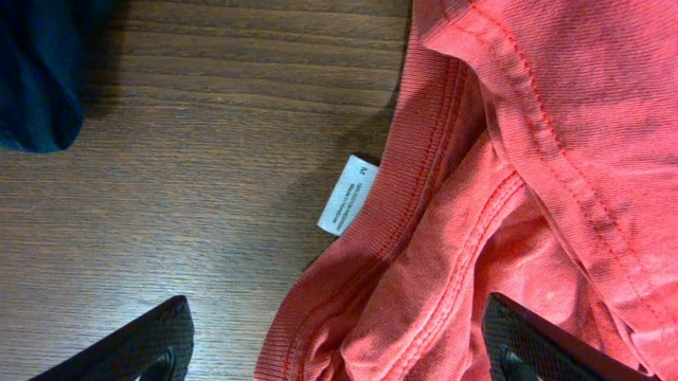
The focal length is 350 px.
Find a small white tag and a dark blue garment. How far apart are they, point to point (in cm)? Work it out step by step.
Small white tag: at (342, 207), depth ≈ 14.1 cm
Dark blue garment: at (46, 25), depth ≈ 10.5 cm
Difference in the image plane ≈ 10.8 cm
Depth difference = 14.1 - 10.5 = 3.6 cm
Distance = √(difference in the image plane² + depth difference²) = √(10.8² + 3.6²) = 11.4 cm
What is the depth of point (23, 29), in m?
0.104
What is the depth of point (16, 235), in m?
0.151
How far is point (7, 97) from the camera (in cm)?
10.7
